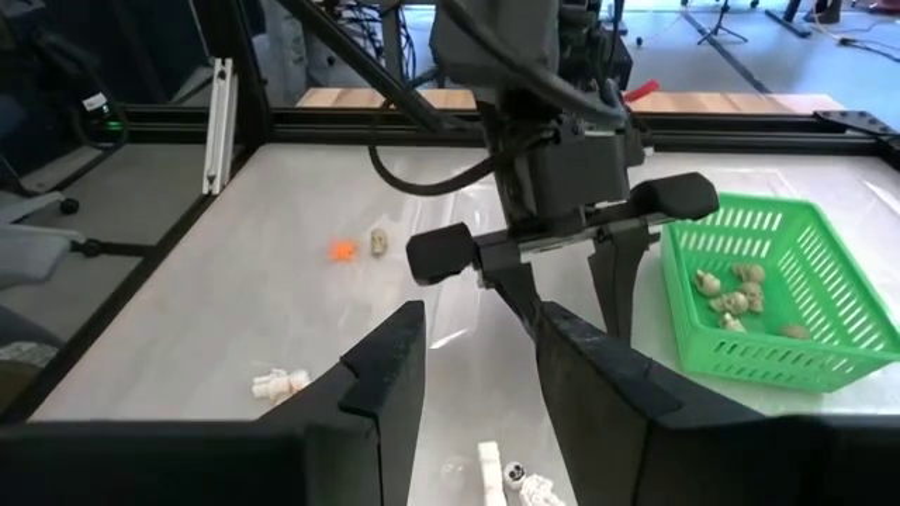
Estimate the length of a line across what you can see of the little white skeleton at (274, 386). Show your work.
Actual span ≈ 3.4 cm
Opposite edges: (254, 397), (304, 371)
Span in the image = √((304 - 254)² + (397 - 371)²) = 56 px
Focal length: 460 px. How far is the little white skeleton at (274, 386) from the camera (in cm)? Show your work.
Depth = focal length · actual span / span in the image = 460 · 3.4 / 56 = 27.9 cm
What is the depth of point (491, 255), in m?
0.264
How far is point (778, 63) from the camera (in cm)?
283.5
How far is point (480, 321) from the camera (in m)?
0.339
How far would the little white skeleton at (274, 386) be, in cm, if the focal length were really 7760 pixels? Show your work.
Depth = focal length · actual span / span in the image = 7760 · 3.4 / 56 = 471.1 cm
